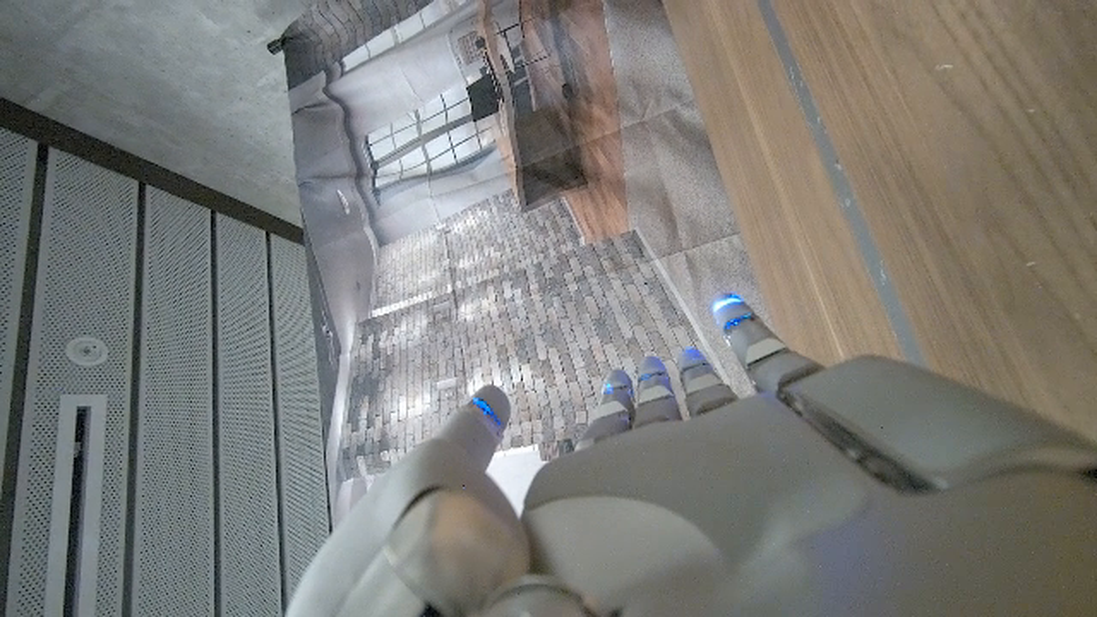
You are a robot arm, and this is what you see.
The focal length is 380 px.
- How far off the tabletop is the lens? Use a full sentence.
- The camera is 13.7 cm above the tabletop.
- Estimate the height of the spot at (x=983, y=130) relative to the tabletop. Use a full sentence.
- Measured up from the tabletop, the spot at (x=983, y=130) is at 0.0 cm.
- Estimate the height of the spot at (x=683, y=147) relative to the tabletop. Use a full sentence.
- Measured up from the tabletop, the spot at (x=683, y=147) is at 3.2 cm.
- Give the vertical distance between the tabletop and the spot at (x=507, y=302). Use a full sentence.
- Relative to the tabletop, the height of the spot at (x=507, y=302) is 36.9 cm.
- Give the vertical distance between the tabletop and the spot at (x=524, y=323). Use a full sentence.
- The spot at (x=524, y=323) is 34.6 cm above the tabletop.
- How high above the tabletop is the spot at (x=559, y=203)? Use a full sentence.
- Measured up from the tabletop, the spot at (x=559, y=203) is at 24.0 cm.
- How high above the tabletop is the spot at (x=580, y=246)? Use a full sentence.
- The spot at (x=580, y=246) is 22.2 cm above the tabletop.
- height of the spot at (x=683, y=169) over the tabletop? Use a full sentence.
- Measured up from the tabletop, the spot at (x=683, y=169) is at 4.1 cm.
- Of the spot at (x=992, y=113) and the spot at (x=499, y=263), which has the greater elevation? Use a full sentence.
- The one that's higher is the spot at (x=499, y=263).
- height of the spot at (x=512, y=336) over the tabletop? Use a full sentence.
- Relative to the tabletop, the height of the spot at (x=512, y=336) is 37.4 cm.
